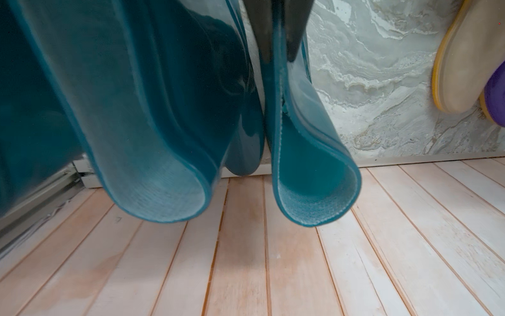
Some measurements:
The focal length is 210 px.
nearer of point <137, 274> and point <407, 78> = point <137, 274>
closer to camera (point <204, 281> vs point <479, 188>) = point <204, 281>
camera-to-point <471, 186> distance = 33.1 centimeters
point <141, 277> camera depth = 24.4 centimeters
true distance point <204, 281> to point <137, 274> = 7.6 centimeters
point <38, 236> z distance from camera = 30.6 centimeters
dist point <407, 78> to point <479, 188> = 22.5 centimeters
